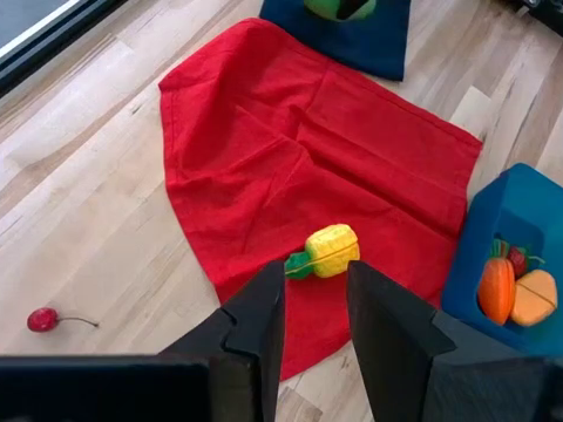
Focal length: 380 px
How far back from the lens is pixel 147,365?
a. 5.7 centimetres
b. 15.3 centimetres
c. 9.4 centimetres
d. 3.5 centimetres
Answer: d. 3.5 centimetres
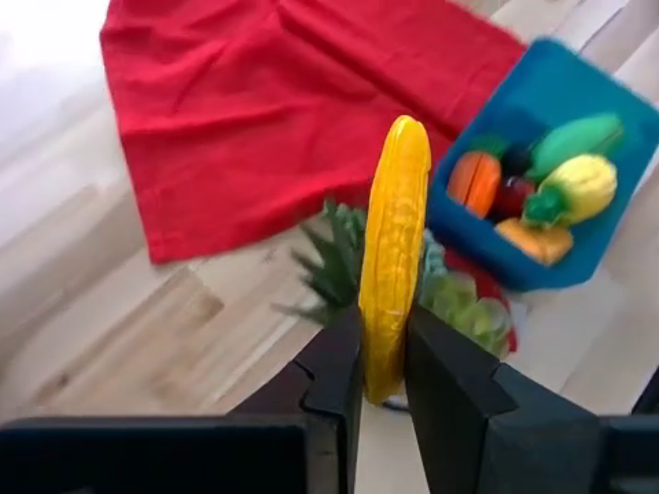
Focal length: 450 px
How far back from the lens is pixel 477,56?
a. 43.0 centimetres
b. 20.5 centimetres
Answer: a. 43.0 centimetres
